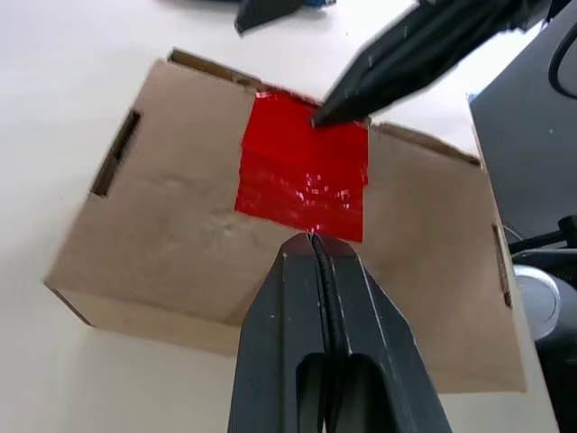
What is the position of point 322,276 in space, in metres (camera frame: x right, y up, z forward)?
(0.007, -0.011, 0.069)

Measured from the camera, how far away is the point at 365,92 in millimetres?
127

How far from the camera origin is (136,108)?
11.8 cm

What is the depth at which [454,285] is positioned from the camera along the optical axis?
4.69 inches

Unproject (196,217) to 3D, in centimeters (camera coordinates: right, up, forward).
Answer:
(-2.7, 0.0, 10.6)

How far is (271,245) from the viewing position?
0.11 m

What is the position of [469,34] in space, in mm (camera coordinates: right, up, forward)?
(60, 61, 117)

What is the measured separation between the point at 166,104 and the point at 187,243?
0.171 ft

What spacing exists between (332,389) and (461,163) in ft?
0.40

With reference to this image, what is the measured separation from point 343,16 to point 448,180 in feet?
0.82

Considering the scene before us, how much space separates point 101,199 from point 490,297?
0.433ft

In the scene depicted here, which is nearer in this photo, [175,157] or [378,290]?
[378,290]

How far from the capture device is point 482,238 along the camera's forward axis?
0.446 ft

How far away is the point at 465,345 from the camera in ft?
0.36

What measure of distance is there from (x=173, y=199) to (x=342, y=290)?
0.210 ft

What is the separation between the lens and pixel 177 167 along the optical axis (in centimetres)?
11.2

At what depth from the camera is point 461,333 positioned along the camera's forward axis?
0.364 ft

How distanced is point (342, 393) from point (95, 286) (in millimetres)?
67

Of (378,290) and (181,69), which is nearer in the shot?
(378,290)

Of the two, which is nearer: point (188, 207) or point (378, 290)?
point (378, 290)

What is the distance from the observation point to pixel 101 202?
0.10m
